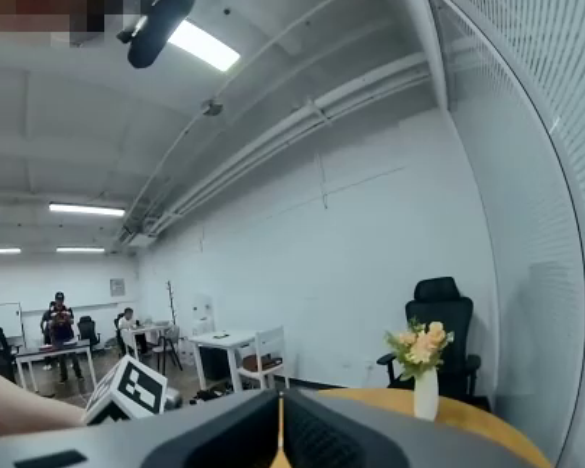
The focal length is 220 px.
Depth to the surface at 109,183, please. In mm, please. Depth: 3476 millimeters.
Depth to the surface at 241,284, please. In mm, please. Depth: 3025 millimeters.
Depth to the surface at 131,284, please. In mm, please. Depth: 5168 millimeters.
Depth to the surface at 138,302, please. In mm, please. Depth: 5187 millimeters.
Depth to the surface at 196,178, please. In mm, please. Depth: 3654 millimeters.
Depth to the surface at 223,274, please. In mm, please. Depth: 3280 millimeters.
